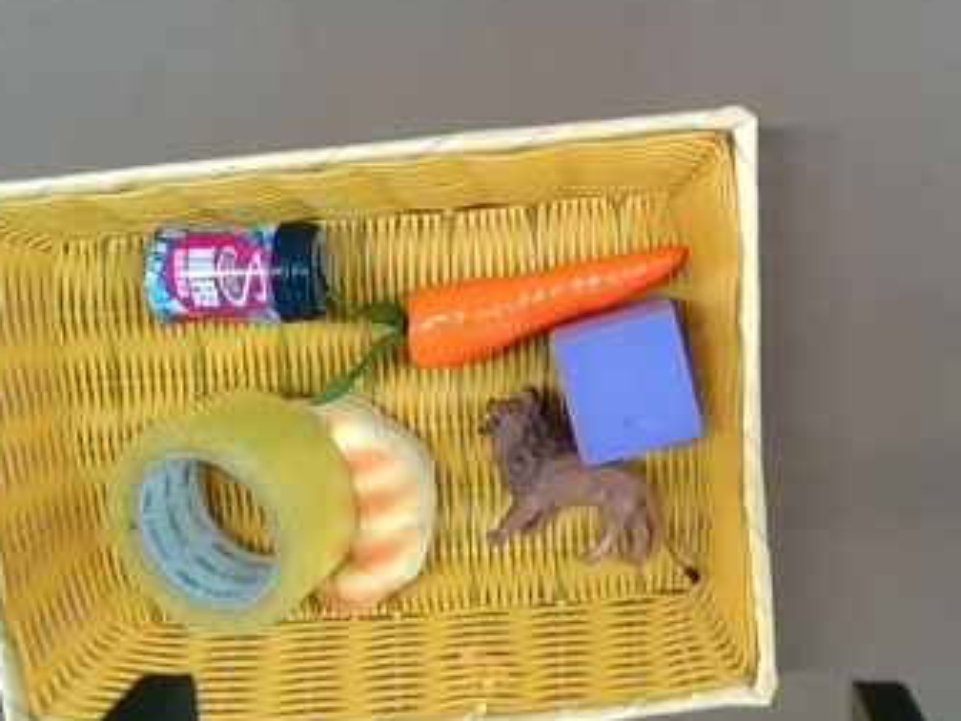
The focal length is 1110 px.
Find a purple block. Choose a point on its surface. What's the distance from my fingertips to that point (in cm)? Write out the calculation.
Where the fingertips would meet: pixel (534, 708), depth: about 16.4 cm
Purple block: pixel (627, 381), depth: about 51.5 cm
Ahead = object depth - fingertip depth = 51.5 - 16.4 = 35.1 cm
Right of the fingertips: about 2.0 cm
Down from the fingertips: about -2.4 cm
Total distance = sqrt(ahead^2 + right^2 + down^2) = sqrt(35.1^2 + 2.0^2 + (-2.4)^2) = 35.2 cm
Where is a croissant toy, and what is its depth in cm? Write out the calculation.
Pixel: (381, 502)
Edge pixels: (375, 410), (378, 601)
Size in pixels = sqrt((378 - 375)^2 + (601 - 410)^2) = 191 px
Actual size: about 10.0 cm
Depth = focal length * actual size / size in pixels = 1110 * 10.0 / 191 = 58.1 cm
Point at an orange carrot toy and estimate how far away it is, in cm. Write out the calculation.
Pixel: (539, 301)
Edge pixels: (372, 345), (685, 255)
Size in pixels = sqrt((685 - 372)^2 + (345 - 255)^2) = 326 px
Actual size: about 16.3 cm
Depth = focal length * actual size / size in pixels = 1110 * 16.3 / 326 = 55.5 cm
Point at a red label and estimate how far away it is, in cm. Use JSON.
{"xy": [238, 270], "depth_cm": 51.6}
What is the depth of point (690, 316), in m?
0.55
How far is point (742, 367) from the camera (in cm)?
50.3
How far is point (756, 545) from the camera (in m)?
0.51
